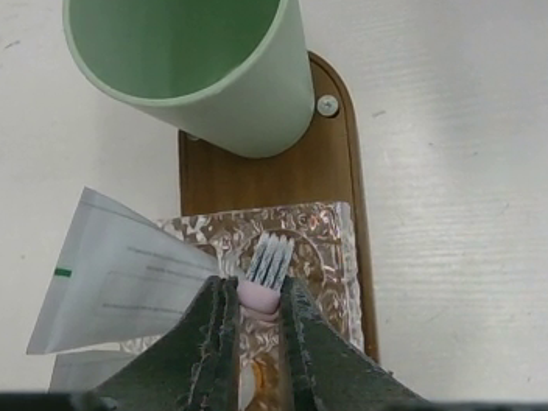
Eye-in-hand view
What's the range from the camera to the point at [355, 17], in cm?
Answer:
It's 36.2 centimetres away.
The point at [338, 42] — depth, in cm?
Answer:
Maybe 36.2 centimetres.
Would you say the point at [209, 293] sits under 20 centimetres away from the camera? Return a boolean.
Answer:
true
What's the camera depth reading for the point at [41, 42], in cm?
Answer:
Roughly 41.3 centimetres.
